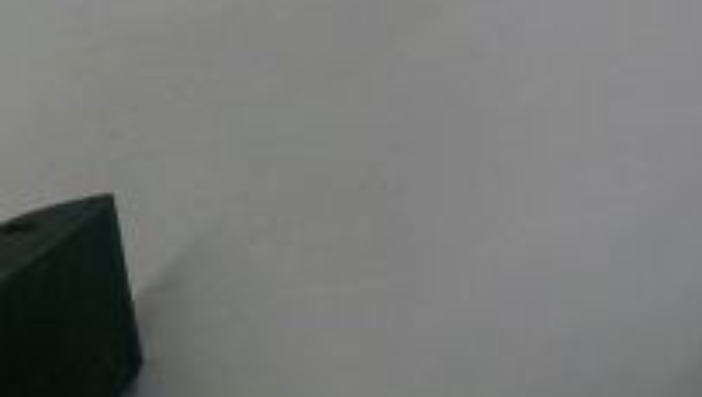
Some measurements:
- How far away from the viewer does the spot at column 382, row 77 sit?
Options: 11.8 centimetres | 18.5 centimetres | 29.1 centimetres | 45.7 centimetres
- 11.8 centimetres
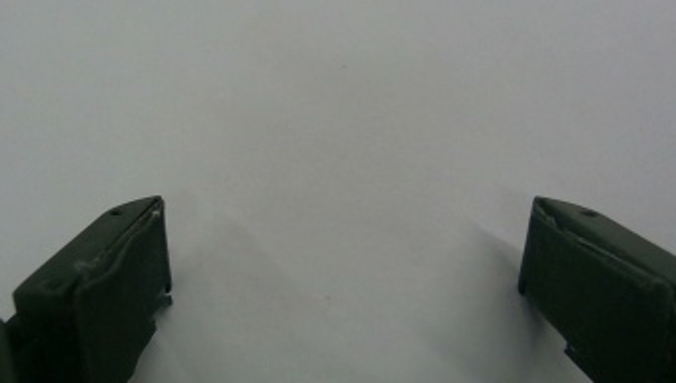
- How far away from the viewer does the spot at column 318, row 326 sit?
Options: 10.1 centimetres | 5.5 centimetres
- 10.1 centimetres
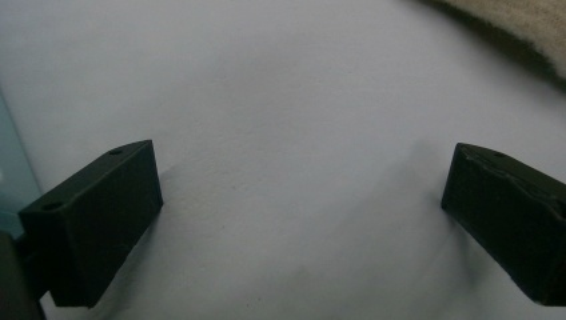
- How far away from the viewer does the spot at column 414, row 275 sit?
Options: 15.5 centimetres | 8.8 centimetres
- 8.8 centimetres
